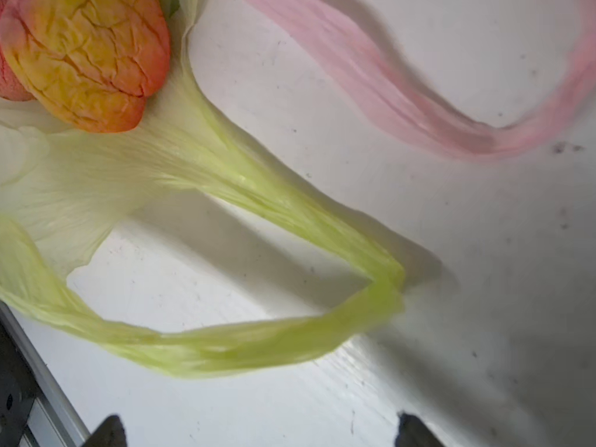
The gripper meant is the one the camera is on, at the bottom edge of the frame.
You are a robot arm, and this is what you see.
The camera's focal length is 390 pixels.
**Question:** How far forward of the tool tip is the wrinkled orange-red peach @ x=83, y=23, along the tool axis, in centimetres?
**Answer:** 10.3 centimetres

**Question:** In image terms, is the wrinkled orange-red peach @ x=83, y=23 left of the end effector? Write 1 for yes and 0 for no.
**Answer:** 1

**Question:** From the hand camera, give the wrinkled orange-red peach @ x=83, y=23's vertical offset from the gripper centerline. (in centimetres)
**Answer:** up: 8.0 centimetres

